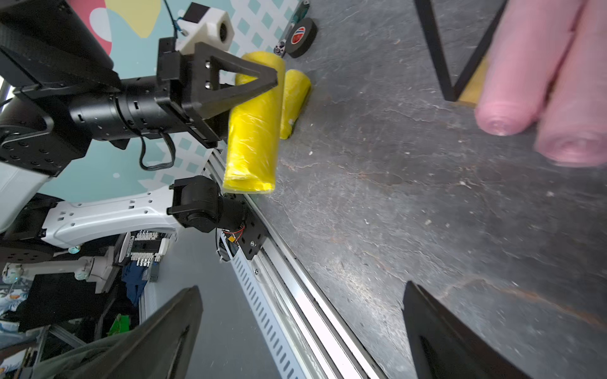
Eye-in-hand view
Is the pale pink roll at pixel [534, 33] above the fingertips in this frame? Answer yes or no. Yes
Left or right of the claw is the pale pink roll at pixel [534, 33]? Right
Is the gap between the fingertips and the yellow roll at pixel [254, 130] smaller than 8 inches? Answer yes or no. Yes
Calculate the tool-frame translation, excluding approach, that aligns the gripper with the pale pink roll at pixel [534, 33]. 20.3 centimeters right / 11.4 centimeters up
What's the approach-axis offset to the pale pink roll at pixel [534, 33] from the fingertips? 15.8 centimeters
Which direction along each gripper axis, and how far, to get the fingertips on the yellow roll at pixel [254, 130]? 4.4 centimeters left / 3.9 centimeters up / 13.8 centimeters forward
